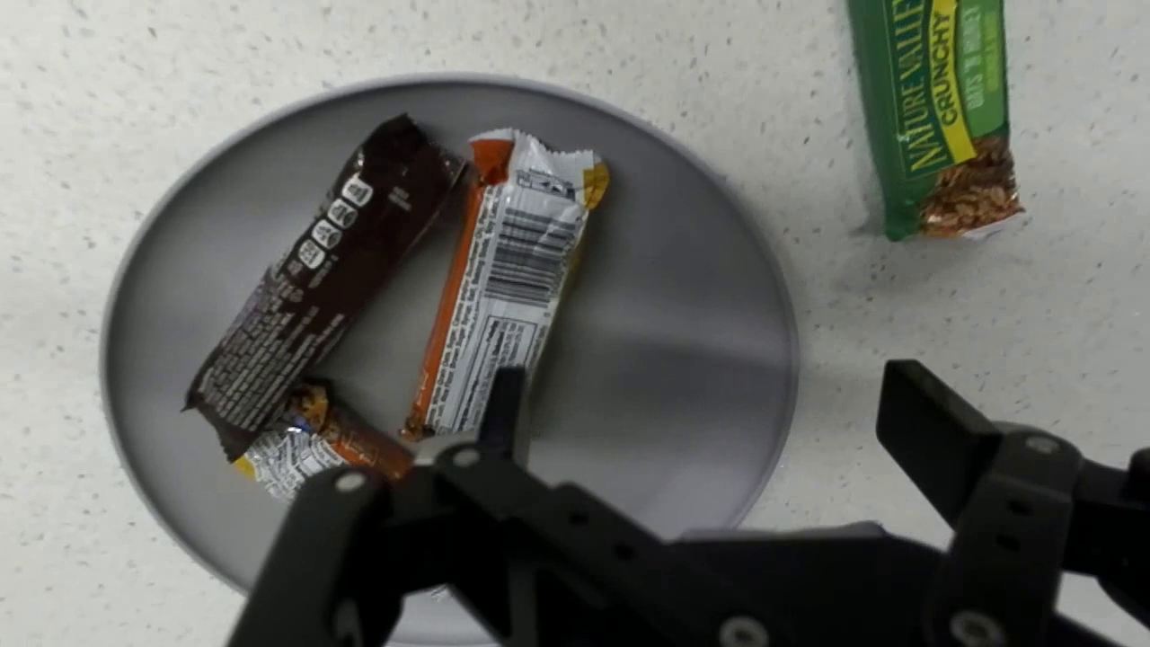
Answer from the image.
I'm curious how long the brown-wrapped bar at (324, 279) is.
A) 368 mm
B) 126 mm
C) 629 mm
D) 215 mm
B
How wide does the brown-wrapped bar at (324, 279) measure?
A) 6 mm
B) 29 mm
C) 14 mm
B
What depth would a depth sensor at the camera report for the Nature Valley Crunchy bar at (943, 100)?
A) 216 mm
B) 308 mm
A
